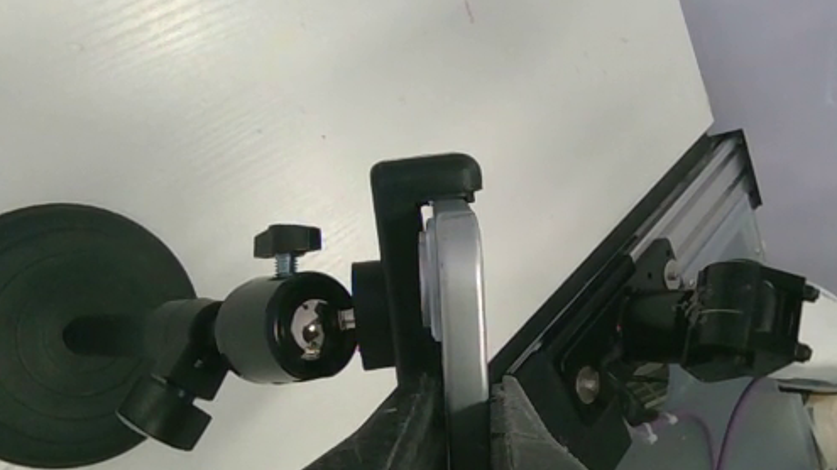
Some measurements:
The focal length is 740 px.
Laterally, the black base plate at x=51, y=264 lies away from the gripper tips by 18.3 centimeters to the left.
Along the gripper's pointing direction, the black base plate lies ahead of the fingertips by 12.4 centimeters.
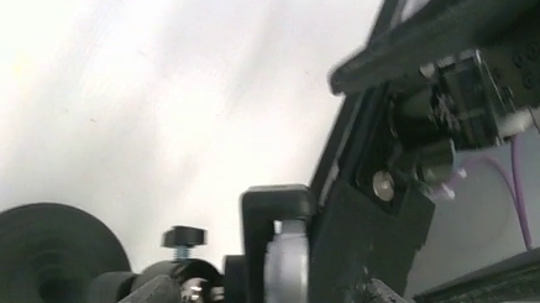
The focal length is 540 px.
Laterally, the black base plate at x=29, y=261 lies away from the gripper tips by 15.7 centimeters to the left.
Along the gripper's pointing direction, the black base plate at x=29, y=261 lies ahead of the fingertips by 10.8 centimeters.
